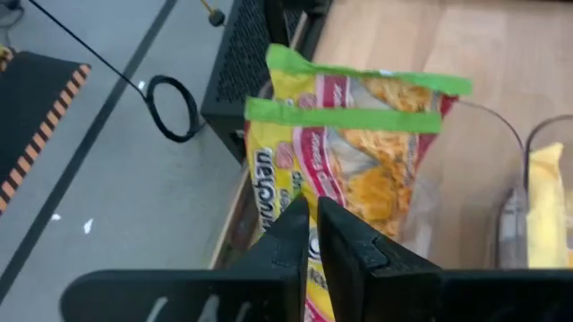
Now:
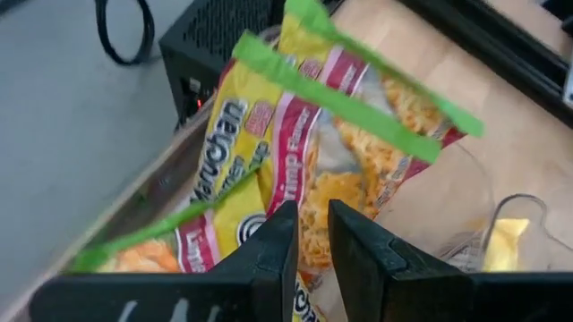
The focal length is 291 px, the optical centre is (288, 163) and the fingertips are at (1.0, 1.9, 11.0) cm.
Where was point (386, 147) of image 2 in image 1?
[392, 135]
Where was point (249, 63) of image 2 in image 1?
[260, 119]
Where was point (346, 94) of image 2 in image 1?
[342, 107]
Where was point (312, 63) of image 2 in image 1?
[305, 96]
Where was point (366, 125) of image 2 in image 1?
[368, 125]
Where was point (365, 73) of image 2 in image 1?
[350, 85]
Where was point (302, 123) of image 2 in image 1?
[316, 146]
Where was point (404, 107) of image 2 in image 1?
[394, 96]
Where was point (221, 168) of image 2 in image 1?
[274, 203]
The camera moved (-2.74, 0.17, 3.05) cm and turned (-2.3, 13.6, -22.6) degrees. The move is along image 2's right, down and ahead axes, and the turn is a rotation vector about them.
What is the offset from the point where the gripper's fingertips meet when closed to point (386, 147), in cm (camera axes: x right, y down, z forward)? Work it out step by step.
Match in image 1: (392, 135)
Lens distortion: small
With the camera's turn undone = (392, 135) rotated by (2.3, -13.6, 22.6) degrees = (325, 152)
Parallax in x = 325 − 386 = -61 px
Pixels from centre = 325 − 288 = 37 px
Depth = (focal length × move right − pixels from centre × move ahead) / parallax = (291 × (-2.74) − 37 × 3.05) / (-61) = (-797.34 − 112.85) / (-61) = -910.19 / (-61) = 14.9 cm
Right of the camera = (x − centre x) × depth / focal length = (386 − 288) × 14.9 / 291 = 5.0 cm
Down from the camera = (y − centre y) × depth / focal length = (147 − 163) × 14.9 / 291 = -0.8 cm
Offset = (right, down, depth) − fingertips = (5.0, -0.8, 14.9) − (1.0, 1.9, 11.0) = (4.0, -2.7, 3.9) cm
Between the fingers? no
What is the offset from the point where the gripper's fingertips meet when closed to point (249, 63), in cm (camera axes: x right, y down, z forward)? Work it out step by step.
Match in image 1: (260, 119)
Lens distortion: small
With the camera's turn undone = (260, 119) rotated by (2.3, -13.6, 22.6) degrees = (212, 83)
Parallax in x = 212 − 249 = -37 px
Pixels from centre = 212 − 288 = -76 px
Depth = (focal length × move right − pixels from centre × move ahead) / parallax = (291 × (-2.74) − (-76) × 3.05) / (-37) = (-797.34 − (-231.8)) / (-37) = -565.54 / (-37) = 15.3 cm
Right of the camera = (x − centre x) × depth / focal length = (249 − 288) × 15.3 / 291 = -2.1 cm
Down from the camera = (y − centre y) × depth / focal length = (63 − 163) × 15.3 / 291 = -5.3 cm
Offset = (right, down, depth) − fingertips = (-2.1, -5.3, 15.3) − (1.0, 1.9, 11.0) = (-3.1, -7.2, 4.3) cm
Between the fingers? no
